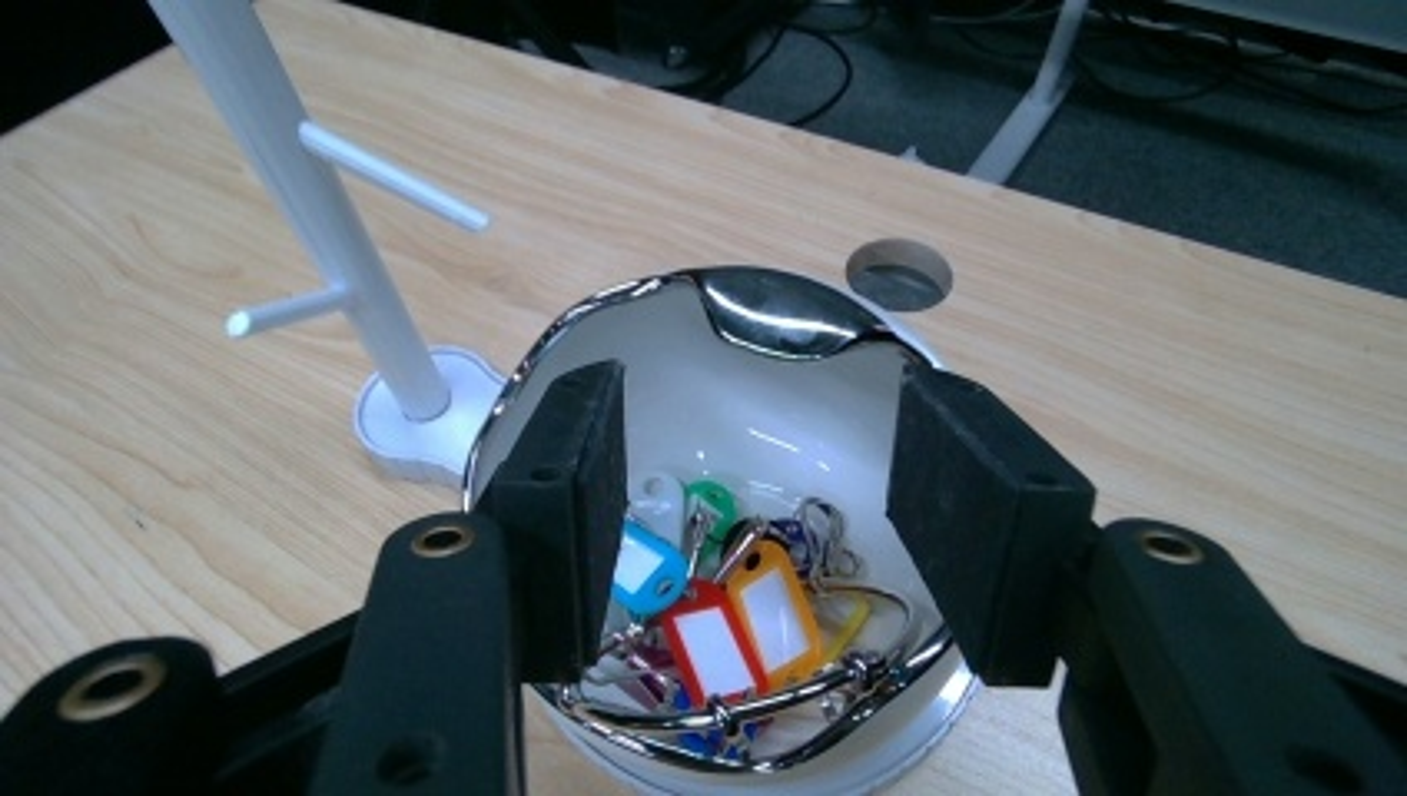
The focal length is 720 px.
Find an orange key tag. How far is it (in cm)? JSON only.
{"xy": [768, 605], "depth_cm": 20.3}
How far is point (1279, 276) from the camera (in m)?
0.33
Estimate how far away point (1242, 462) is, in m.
0.27
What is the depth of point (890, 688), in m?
0.15
